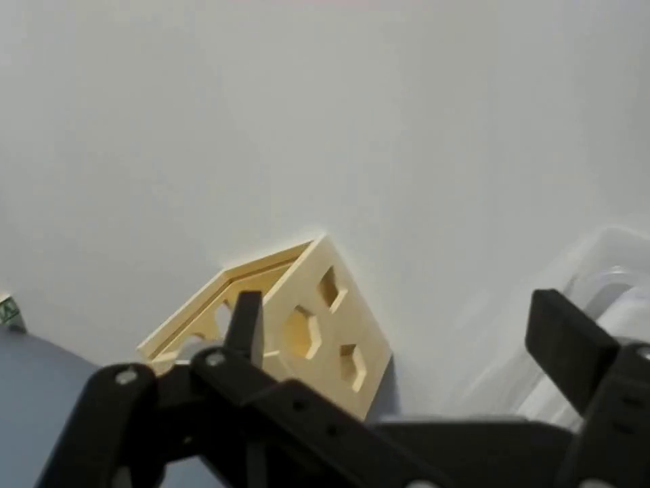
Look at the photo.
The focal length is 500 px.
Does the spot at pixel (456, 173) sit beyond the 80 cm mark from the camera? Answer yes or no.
No.
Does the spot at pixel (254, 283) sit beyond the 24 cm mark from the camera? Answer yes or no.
Yes.
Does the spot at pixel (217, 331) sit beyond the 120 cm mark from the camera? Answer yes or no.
No.
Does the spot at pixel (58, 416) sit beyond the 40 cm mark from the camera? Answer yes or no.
Yes.
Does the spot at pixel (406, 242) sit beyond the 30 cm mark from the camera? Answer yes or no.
Yes.
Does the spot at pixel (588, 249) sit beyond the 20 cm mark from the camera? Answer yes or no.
Yes.
